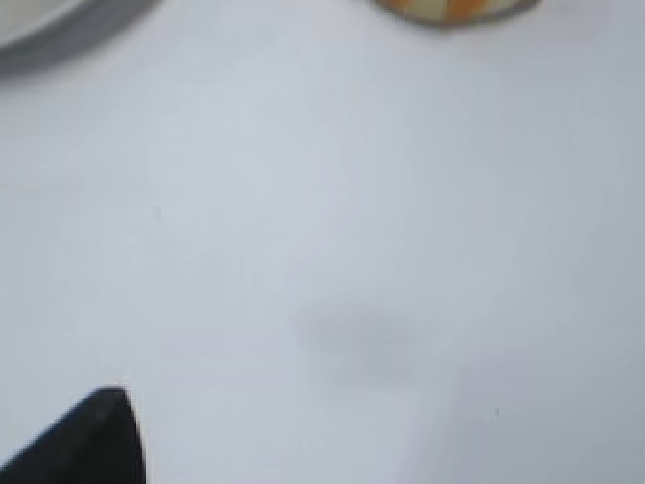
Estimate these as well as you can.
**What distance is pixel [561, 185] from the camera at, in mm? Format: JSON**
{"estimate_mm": 334}

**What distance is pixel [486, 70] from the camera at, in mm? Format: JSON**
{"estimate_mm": 338}

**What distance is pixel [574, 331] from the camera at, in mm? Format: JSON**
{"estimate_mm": 330}

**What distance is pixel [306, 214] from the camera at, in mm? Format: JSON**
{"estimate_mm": 339}

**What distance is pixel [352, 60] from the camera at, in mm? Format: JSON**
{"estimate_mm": 341}

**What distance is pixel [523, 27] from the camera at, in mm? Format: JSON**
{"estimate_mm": 338}

